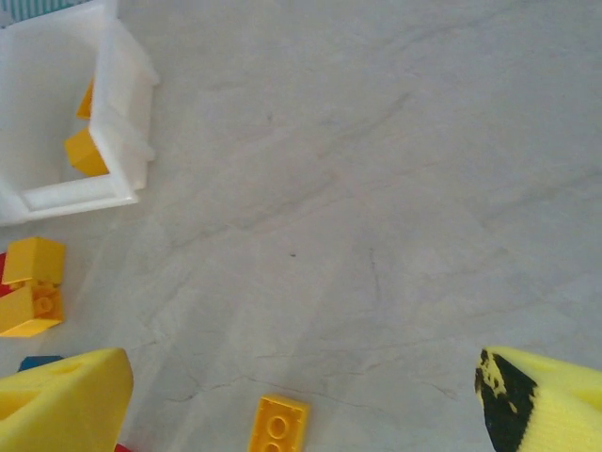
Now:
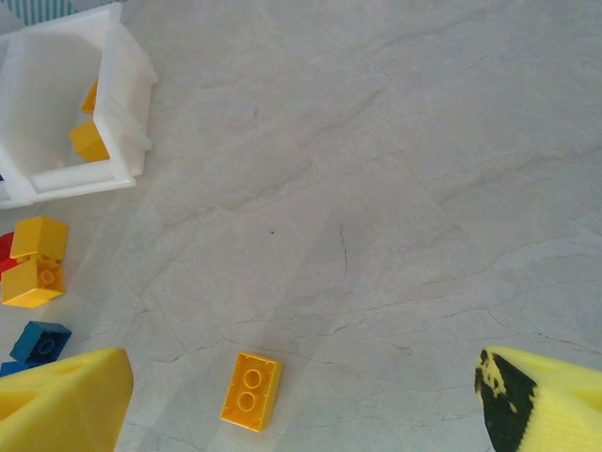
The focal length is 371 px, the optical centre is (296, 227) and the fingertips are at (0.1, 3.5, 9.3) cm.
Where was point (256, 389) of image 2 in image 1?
[282, 439]
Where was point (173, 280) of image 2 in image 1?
[184, 308]
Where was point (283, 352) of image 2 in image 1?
[310, 393]
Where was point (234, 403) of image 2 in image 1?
out of view
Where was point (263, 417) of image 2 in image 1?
out of view
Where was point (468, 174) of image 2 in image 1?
[515, 190]
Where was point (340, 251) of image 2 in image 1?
[370, 278]
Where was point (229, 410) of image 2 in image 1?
out of view
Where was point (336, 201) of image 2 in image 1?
[364, 220]
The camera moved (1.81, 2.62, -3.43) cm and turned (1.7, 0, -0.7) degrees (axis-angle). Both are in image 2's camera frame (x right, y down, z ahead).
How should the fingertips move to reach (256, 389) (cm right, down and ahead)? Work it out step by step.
Match in image 1: (282, 439)
Lens distortion: small
Without the rotation = (282, 439) rotated by (-1.7, 0, 0.7) degrees = (279, 454)
Parallax in y = 454 - 389 = 65 px
Pixels from centre = 454 - 227 = 227 px
Depth = (focal length · move down - pixels from centre · move ahead) / parallax = (371 · 2.62 - 227 · (-3.43)) / 65 = (972.02 - (-778.61)) / 65 = 1750.63 / 65 = 26.9 cm
Right of the camera ≈ -2.9 cm
Down from the camera ≈ 11.9 cm
From the fingertips = (right, down, depth) - fingertips = (-2.9, 11.9, 26.9) - (0.1, 3.5, 9.3) = (-3.0, 8.4, 17.6) cm
Would the fingertips close on that exact spot? no
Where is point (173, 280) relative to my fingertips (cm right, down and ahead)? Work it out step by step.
Match in image 1: (184, 308)
Lens distortion: small
Without the rotation = (184, 308) rotated by (-1.7, 0, 0.7) degrees = (182, 318)
Parallax in y = 318 - 280 = 38 px
Pixels from centre = 318 - 227 = 91 px
Depth = (focal length · move down - pixels from centre · move ahead) / parallax = (371 · 2.62 - 91 · (-3.43)) / 38 = (972.02 - (-312.13)) / 38 = 1284.15 / 38 = 33.8 cm
Right of the camera = (x - centre x) · depth / focal length = (173 - 296) · 33.8 / 371 = -11.2 cm
Down from the camera = (y - centre y) · depth / focal length = (280 - 227) · 33.8 / 371 = 4.8 cm
From the fingertips = (right, down, depth) - fingertips = (-11.2, 4.8, 33.8) - (0.1, 3.5, 9.3) = (-11.3, 1.3, 24.5) cm
Would the fingertips close on that exact spot? no
